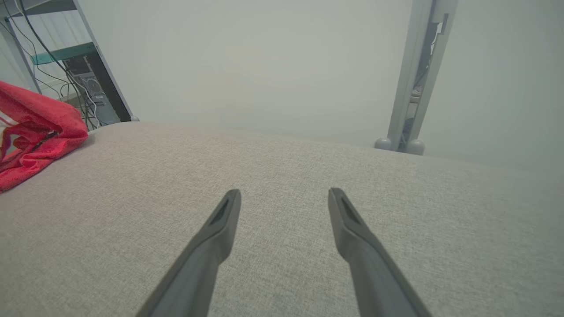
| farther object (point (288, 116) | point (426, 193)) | Point (288, 116). |
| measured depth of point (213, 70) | 25in. |
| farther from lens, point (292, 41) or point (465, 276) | Point (292, 41). |
